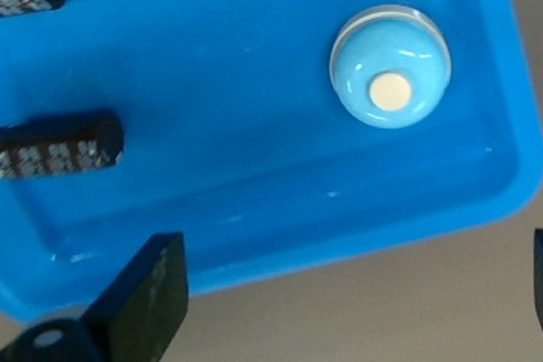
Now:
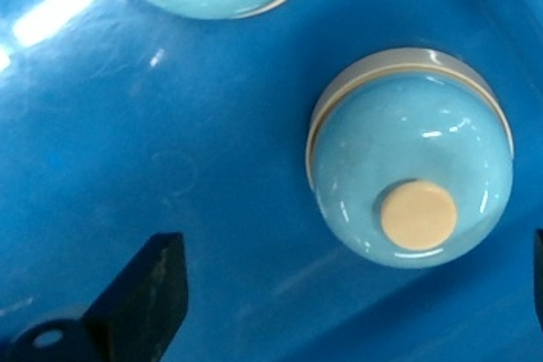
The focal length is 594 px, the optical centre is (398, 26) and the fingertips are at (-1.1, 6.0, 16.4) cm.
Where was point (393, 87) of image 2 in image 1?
[394, 24]
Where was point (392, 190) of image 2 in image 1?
[380, 74]
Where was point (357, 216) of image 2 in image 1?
[356, 84]
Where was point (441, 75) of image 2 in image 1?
[421, 25]
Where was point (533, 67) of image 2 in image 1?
[472, 39]
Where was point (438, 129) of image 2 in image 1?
[412, 51]
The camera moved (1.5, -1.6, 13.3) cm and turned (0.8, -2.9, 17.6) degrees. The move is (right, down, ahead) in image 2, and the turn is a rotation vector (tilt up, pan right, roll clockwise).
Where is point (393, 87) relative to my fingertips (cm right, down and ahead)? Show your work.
Same point in image 1: (394, 24)
Lens distortion: small
Corrected for the turn = (394, 24) rotated by (-0.8, 2.9, -17.6) degrees = (424, 29)
Parallax in y = 29 − 87 = -58 px
Pixels from centre = 29 − 26 = 3 px
Depth = (focal length × move down − pixels from centre × move ahead) ÷ parallax = (594 × (-1.6) − 3 × 13.3) ÷ (-58) = (-950.4 − 39.9) ÷ (-58) = -990.3 ÷ (-58) = 17.1 cm
Right of the camera = (x − centre x) × depth ÷ focal length = (393 − 398) × 17.1 ÷ 594 = -0.1 cm
Down from the camera = (y − centre y) × depth ÷ focal length = (87 − 26) × 17.1 ÷ 594 = 1.8 cm
Offset = (right, down, depth) − fingertips = (-0.1, 1.8, 17.1) − (-1.1, 6.0, 16.4) = (1.0, -4.2, 0.7) cm
Would closing now pinch that exact spot? no
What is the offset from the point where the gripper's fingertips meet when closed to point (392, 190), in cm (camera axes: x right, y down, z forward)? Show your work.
Same point in image 1: (380, 74)
Lens distortion: small
Corrected for the turn = (380, 74) rotated by (-0.8, 2.9, -17.6) degrees = (426, 81)
Parallax in y = 81 − 190 = -109 px
Pixels from centre = 81 − 26 = 55 px
Depth = (focal length × move down − pixels from centre × move ahead) ÷ parallax = (594 × (-1.6) − 55 × 13.3) ÷ (-109) = (-950.4 − 731.5) ÷ (-109) = -1681.9 ÷ (-109) = 15.4 cm
Right of the camera = (x − centre x) × depth ÷ focal length = (392 − 398) × 15.4 ÷ 594 = -0.2 cm
Down from the camera = (y − centre y) × depth ÷ focal length = (190 − 26) × 15.4 ÷ 594 = 4.3 cm
Offset = (right, down, depth) − fingertips = (-0.2, 4.3, 15.4) − (-1.1, 6.0, 16.4) = (0.9, -1.7, -1.0) cm
Would closing now pinch that exact spot? maybe
